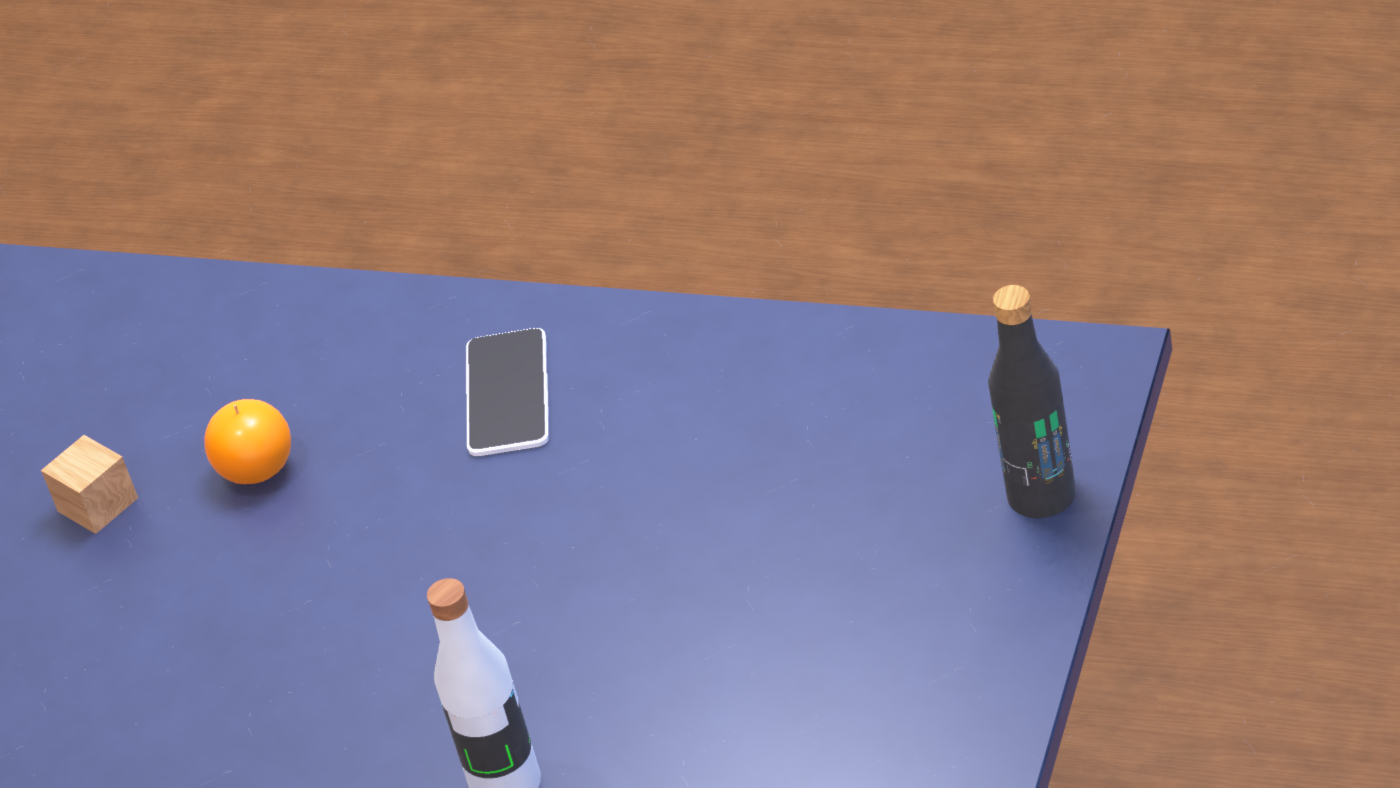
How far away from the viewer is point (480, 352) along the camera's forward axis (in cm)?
351.0

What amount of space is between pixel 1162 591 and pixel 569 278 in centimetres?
92.3

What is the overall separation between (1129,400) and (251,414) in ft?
2.578

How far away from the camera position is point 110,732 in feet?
10.666

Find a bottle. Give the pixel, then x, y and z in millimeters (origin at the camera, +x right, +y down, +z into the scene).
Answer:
(479, 697), at (-176, 242, 3019)

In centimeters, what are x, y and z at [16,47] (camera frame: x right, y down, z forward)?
(-93.5, -47.4, 518.0)

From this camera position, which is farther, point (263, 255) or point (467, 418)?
point (263, 255)

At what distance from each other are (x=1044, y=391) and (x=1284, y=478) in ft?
3.616

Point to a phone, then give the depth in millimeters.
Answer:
(507, 392), 3464 millimeters

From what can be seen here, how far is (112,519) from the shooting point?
11.297 feet

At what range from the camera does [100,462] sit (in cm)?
342.2

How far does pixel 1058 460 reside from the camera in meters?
3.208

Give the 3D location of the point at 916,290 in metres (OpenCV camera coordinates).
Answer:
(0.258, -0.123, 4.514)

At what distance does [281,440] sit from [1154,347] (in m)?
0.788

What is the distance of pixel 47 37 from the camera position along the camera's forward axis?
518.5 centimetres

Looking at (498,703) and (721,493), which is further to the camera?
(721,493)

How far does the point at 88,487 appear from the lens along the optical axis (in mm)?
3404

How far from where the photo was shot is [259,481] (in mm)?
3425
